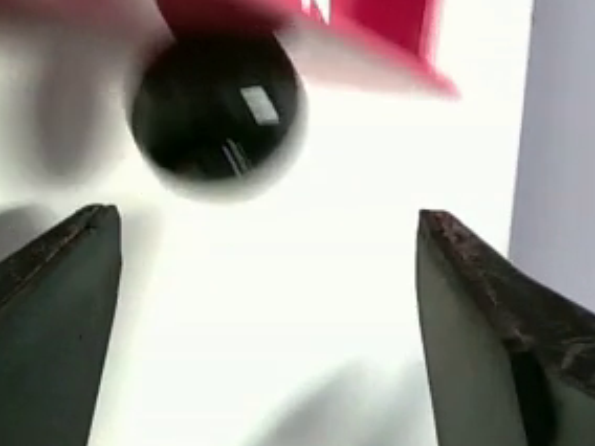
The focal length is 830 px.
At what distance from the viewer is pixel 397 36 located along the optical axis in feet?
0.71

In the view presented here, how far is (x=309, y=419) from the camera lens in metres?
0.31

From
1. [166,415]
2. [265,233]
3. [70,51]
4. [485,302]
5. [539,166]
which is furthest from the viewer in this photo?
[539,166]

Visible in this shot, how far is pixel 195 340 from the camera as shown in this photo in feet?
0.73

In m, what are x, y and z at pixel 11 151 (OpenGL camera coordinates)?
(-0.052, 0.013, -0.149)

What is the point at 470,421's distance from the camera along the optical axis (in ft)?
0.34

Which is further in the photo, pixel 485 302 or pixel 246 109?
pixel 246 109

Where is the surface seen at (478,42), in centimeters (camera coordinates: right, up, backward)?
(10.1, 10.1, -45.2)

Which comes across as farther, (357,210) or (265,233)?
(357,210)

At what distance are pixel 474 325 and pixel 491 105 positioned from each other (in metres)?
0.42

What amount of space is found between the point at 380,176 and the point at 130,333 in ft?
0.54

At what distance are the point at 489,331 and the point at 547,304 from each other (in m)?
0.01

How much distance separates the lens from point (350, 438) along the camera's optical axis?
0.35m

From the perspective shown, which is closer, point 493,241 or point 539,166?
point 493,241

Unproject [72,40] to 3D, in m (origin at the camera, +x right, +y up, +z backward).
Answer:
(-0.044, 0.036, -0.158)

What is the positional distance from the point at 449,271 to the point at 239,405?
15.1cm

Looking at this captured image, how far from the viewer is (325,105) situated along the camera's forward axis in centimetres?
27.4

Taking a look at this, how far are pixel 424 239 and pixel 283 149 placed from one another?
0.094 feet

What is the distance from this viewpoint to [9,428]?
96 millimetres

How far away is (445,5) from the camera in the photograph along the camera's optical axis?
0.38 metres

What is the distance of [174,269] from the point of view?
206mm

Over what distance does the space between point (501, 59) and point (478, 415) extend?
442 millimetres

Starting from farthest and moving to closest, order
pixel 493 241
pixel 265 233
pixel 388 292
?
pixel 493 241 > pixel 388 292 > pixel 265 233
